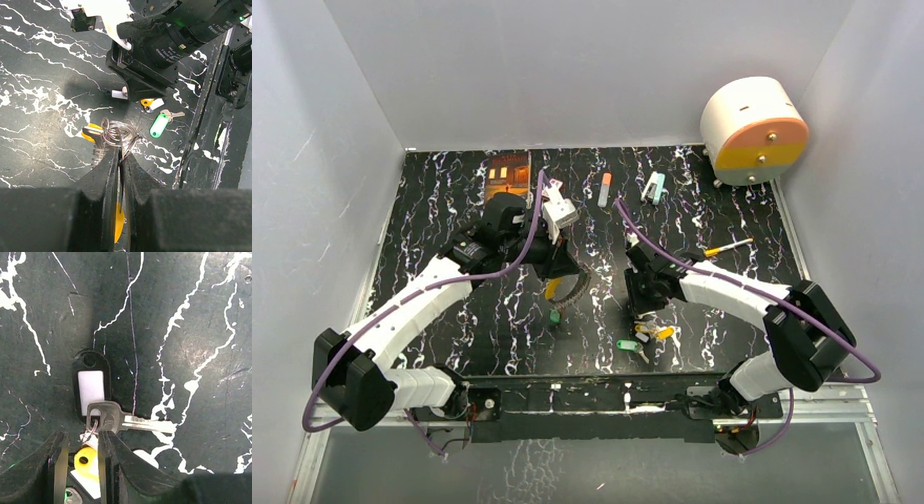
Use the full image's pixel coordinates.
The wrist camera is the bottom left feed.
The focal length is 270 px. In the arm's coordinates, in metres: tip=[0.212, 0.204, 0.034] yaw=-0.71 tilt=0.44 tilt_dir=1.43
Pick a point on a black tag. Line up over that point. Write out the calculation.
Black tag: pixel (90, 388)
Where the gripper would land: (82, 411)
Gap right in the image: about 0.005 m
Gap up in the image: about 0.017 m
Image right, in the arm's axes = (cos(yaw), sin(yaw)) = (cos(-0.71), sin(-0.71)) = (0.758, -0.652)
Image up, in the arm's axes = (-sin(yaw), cos(yaw)) = (0.652, 0.758)
Move = gap right * image right + gap up * image up = 0.005 * (0.758, -0.652) + 0.017 * (0.652, 0.758) = (0.015, 0.010) m
Goal = tip + move = (0.212, 0.204) + (0.015, 0.010) = (0.227, 0.214) m
Distance to move = sqrt(0.015^2 + 0.010^2) = 0.018 m
Lined up before moving (within 0.02 m)? 0.018 < 0.02, so yes
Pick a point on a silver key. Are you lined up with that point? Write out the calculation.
Silver key: pixel (124, 419)
Where the gripper would land: (82, 411)
Gap right in the image: about 0.026 m
Gap up in the image: about -0.001 m
Image right, in the arm's axes = (cos(yaw), sin(yaw)) = (cos(-0.71), sin(-0.71)) = (0.758, -0.652)
Image up, in the arm's axes = (-sin(yaw), cos(yaw)) = (0.652, 0.758)
Move = gap right * image right + gap up * image up = 0.026 * (0.758, -0.652) + (-0.001) * (0.652, 0.758) = (0.019, -0.018) m
Goal = tip + move = (0.212, 0.204) + (0.019, -0.018) = (0.231, 0.186) m
Distance to move = sqrt(0.019^2 + (-0.018)^2) = 0.026 m
Lined up (within 0.02 m)? 0.026 >= 0.02, so no
